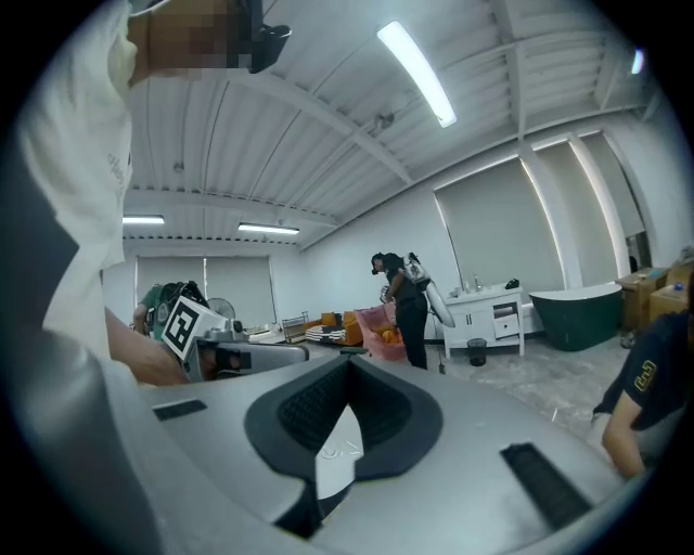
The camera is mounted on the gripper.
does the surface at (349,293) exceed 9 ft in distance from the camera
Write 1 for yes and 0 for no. 1
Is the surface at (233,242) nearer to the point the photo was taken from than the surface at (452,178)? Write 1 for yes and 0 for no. 0
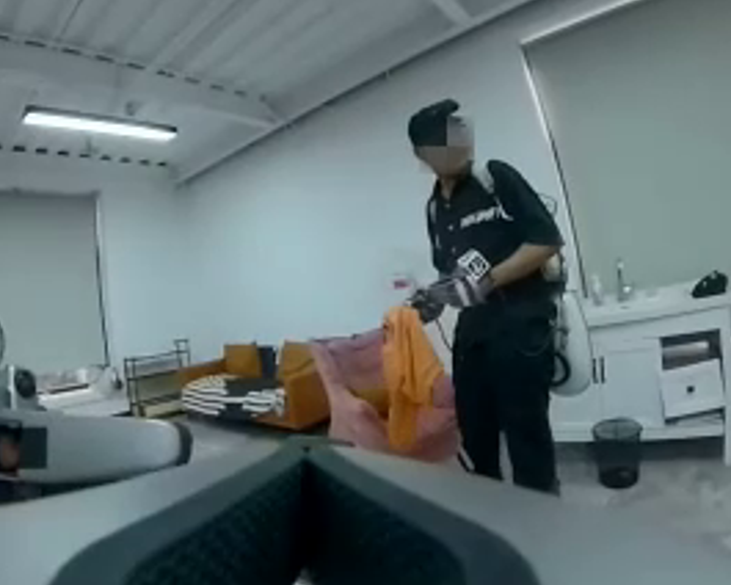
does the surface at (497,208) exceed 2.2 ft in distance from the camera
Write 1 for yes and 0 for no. 1
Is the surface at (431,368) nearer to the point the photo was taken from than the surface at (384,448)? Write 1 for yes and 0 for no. 1
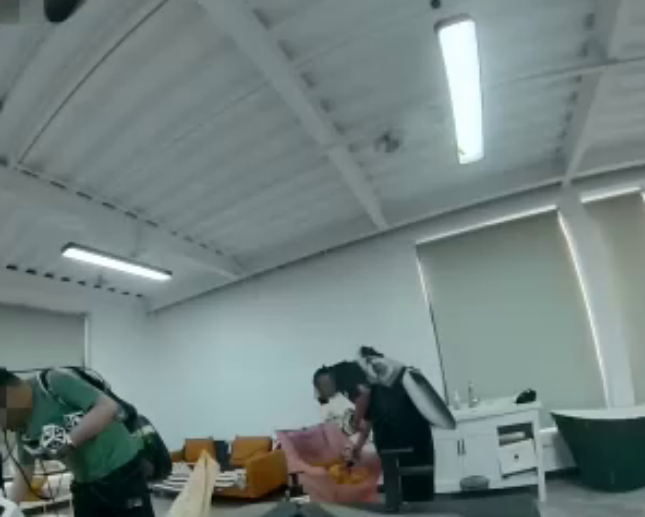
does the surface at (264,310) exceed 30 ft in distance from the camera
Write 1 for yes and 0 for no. 0
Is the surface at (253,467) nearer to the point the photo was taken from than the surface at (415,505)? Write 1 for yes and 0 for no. 0
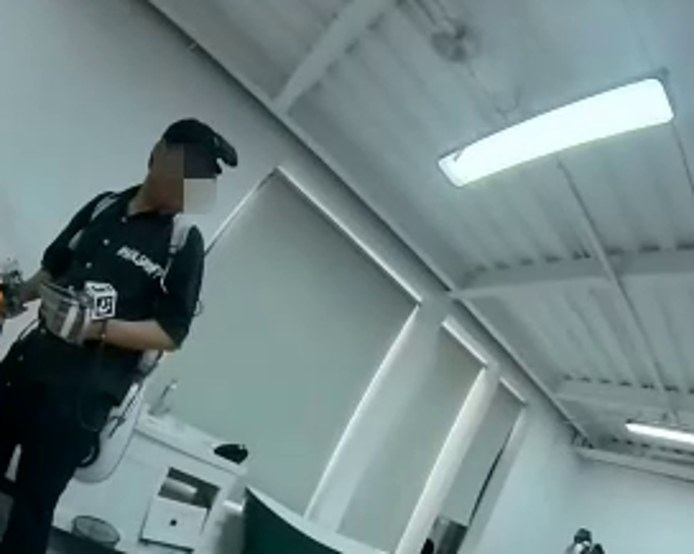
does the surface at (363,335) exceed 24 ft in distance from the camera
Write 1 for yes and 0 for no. 0
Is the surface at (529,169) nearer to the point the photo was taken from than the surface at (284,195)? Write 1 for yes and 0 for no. 1
